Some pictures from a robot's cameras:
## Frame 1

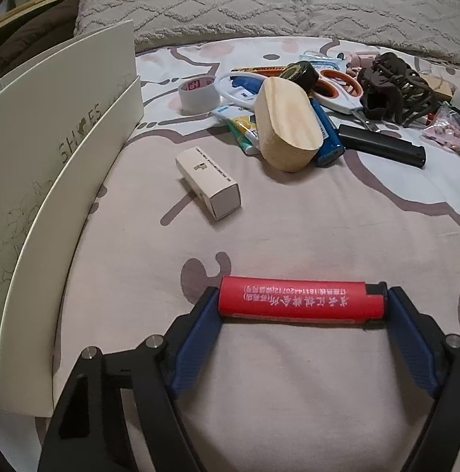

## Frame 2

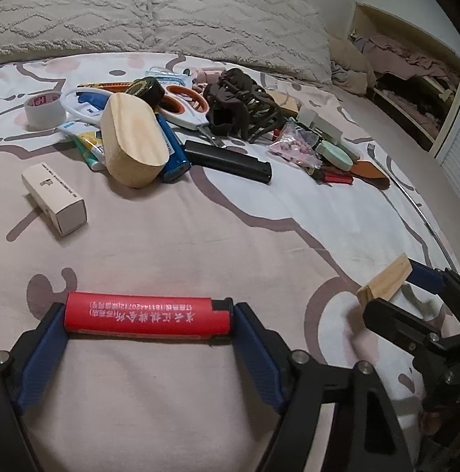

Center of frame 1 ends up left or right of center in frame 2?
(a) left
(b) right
(a) left
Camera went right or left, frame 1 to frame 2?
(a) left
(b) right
(b) right
